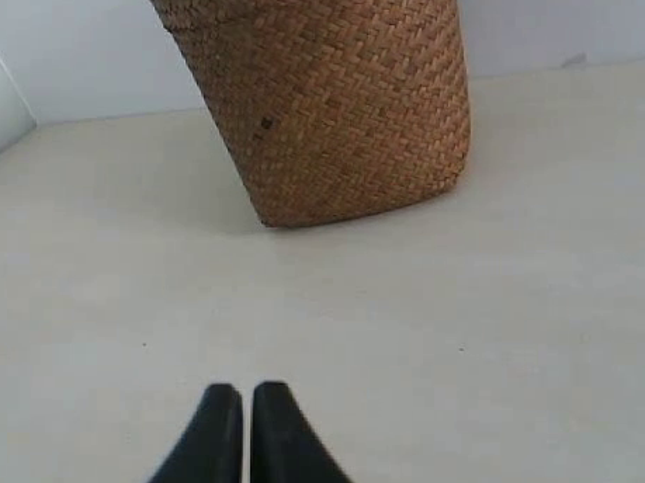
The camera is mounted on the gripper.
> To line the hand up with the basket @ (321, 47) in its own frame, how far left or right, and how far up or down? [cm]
Right 5.1 centimeters / up 3.6 centimeters
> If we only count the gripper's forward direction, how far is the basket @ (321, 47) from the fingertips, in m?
About 0.375 meters
